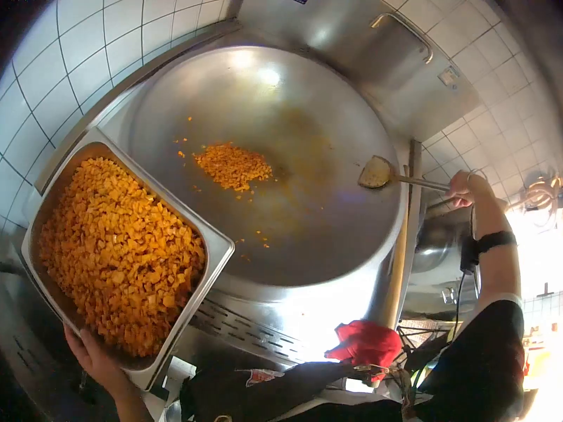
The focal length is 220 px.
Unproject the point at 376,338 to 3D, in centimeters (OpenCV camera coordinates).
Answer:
(24.0, 32.5, 44.3)

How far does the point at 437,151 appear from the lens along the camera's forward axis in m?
0.913

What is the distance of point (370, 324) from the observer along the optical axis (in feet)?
1.573

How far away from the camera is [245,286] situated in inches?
18.56

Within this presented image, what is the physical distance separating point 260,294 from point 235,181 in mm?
391

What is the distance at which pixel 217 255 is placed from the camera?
0.251 m

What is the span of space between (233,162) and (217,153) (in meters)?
0.064

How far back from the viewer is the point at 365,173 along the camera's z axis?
74.1cm

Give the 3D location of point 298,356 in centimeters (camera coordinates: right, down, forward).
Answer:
(3.6, 35.0, 43.3)

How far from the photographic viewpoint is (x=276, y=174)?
0.796 m

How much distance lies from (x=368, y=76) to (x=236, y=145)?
814 mm

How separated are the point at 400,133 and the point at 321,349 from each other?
966 mm

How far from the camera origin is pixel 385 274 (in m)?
0.579

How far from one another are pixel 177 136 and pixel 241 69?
365mm

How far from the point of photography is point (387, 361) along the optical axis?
0.400 metres

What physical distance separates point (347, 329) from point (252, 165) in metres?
0.611

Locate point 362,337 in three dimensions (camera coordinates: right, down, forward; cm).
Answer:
(20.6, 32.9, 46.1)

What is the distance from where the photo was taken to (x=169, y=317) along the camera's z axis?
0.240m
